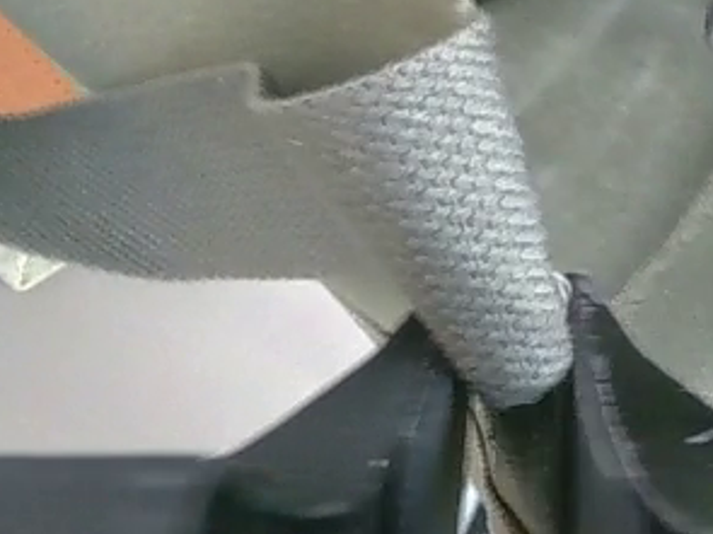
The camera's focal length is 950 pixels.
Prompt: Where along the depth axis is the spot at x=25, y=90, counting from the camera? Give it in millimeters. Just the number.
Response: 306

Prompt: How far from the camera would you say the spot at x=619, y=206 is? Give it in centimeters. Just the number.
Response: 17.4

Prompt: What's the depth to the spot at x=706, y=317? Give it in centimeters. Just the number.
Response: 15.6

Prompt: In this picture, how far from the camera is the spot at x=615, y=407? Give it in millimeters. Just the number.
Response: 91

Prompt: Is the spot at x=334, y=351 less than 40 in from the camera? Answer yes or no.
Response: yes

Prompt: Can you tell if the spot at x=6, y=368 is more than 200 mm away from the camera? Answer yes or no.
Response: yes

